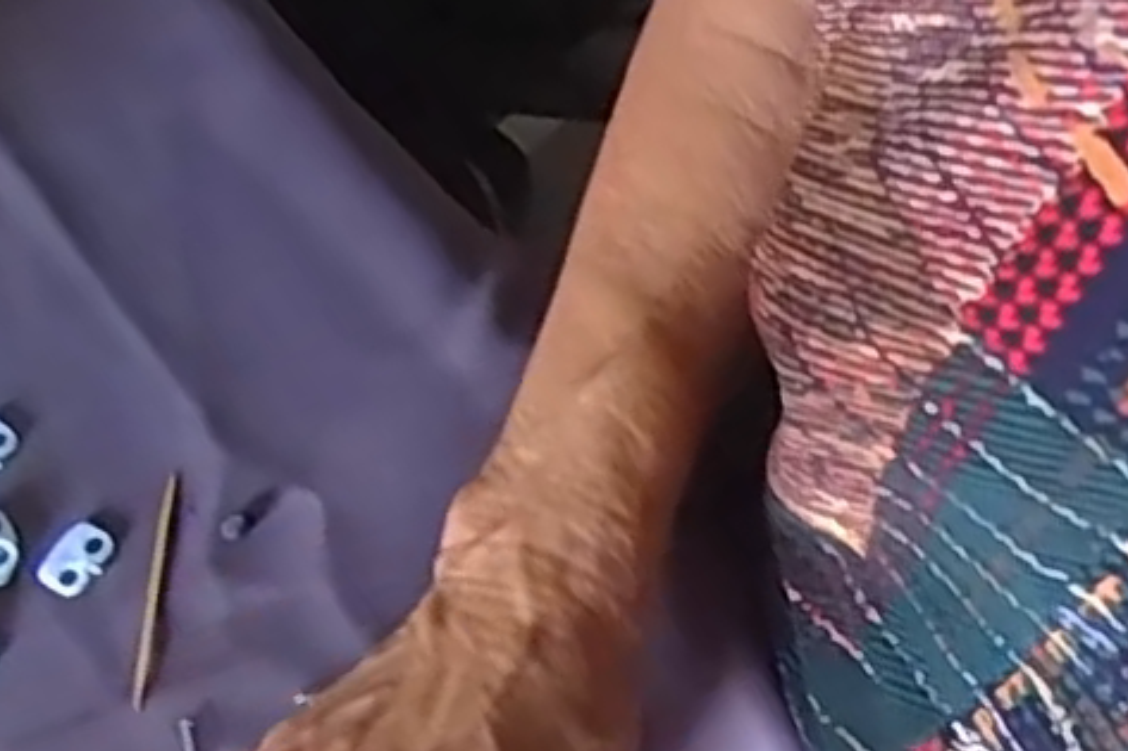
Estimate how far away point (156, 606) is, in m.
0.34
